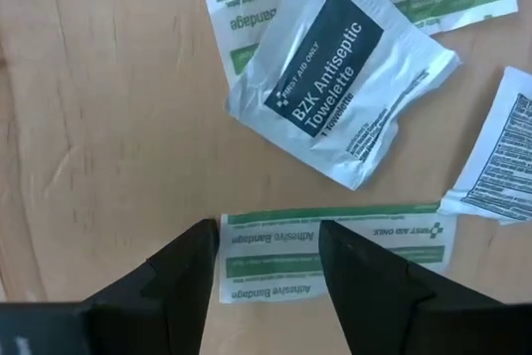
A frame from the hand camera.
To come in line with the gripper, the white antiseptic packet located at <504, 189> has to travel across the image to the left.
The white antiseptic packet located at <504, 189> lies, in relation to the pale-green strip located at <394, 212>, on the right side of it in the image.
